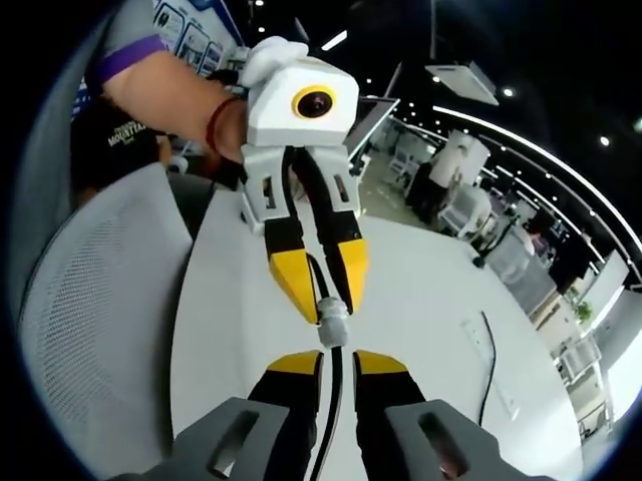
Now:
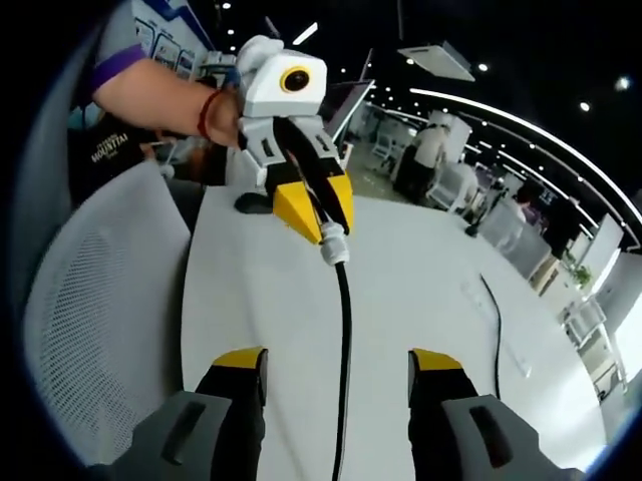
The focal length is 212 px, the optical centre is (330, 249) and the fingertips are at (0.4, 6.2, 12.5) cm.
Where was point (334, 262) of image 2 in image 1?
[331, 347]
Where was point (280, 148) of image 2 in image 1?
[285, 195]
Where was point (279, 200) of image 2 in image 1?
[274, 269]
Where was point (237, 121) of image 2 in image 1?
[240, 148]
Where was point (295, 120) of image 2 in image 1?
[312, 152]
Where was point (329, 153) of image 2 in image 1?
[347, 205]
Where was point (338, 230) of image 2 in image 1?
[340, 310]
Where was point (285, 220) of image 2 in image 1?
[280, 286]
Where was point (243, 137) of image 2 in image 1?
[244, 171]
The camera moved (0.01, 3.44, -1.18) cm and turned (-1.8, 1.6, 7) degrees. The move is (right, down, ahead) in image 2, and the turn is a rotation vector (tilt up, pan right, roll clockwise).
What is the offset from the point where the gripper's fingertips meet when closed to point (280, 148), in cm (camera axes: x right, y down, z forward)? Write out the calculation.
Match in image 1: (285, 195)
Lens distortion: too large to triangulate
Depth by eye ~ 15.6 cm
Right of the camera ~ -4.1 cm
Down from the camera ~ -8.2 cm
Offset = (right, down, depth) - fingertips = (-4.1, -8.2, 15.6) - (0.4, 6.2, 12.5) = (-4.5, -14.4, 3.1) cm
If I closed now, would that point be between the fingertips? no
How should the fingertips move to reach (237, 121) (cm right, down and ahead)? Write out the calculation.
Match in image 1: (240, 148)
Lens distortion: too large to triangulate
Depth by eye ~ 16.2 cm
Right of the camera ~ -9.0 cm
Down from the camera ~ -12.2 cm
Offset = (right, down, depth) - fingertips = (-9.0, -12.2, 16.2) - (0.4, 6.2, 12.5) = (-9.4, -18.4, 3.7) cm
If I closed now, would that point be between the fingertips? no
